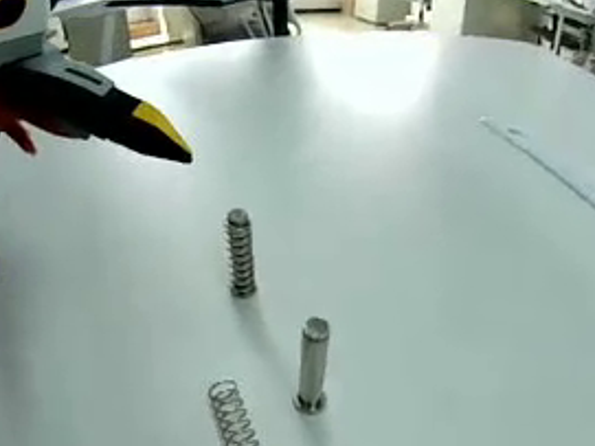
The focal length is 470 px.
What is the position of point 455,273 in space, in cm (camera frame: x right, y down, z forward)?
(11.1, 3.2, 31.3)

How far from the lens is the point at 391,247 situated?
1.093 ft

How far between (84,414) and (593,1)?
13.511 ft

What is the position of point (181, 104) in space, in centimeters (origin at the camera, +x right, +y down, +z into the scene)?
(-13.8, -15.0, 55.1)

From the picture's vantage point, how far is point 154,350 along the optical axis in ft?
0.82

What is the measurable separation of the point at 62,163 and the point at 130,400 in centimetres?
31.0

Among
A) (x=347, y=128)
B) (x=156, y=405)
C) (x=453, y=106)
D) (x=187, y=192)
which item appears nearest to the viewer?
(x=156, y=405)

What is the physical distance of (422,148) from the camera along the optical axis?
46.6cm

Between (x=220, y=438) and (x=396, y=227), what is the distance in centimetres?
21.0

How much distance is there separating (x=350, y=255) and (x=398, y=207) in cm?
7.8

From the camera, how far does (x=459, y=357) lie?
25.3 cm

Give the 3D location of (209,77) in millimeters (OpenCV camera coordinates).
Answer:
(-119, -210, 634)

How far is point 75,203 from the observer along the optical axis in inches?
14.79

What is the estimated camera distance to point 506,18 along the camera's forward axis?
3.18 metres

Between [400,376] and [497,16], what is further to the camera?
[497,16]

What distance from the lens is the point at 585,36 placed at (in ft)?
9.79

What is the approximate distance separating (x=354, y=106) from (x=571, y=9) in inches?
132.17

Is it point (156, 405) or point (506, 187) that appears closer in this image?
point (156, 405)

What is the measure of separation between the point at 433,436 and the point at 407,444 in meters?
0.02

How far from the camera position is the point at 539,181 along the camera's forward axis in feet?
1.42

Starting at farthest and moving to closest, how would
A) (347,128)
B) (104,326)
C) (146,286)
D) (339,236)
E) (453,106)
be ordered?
(453,106), (347,128), (339,236), (146,286), (104,326)

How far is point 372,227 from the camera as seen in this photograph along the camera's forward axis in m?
0.35

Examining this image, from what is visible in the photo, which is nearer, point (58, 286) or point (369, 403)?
point (369, 403)
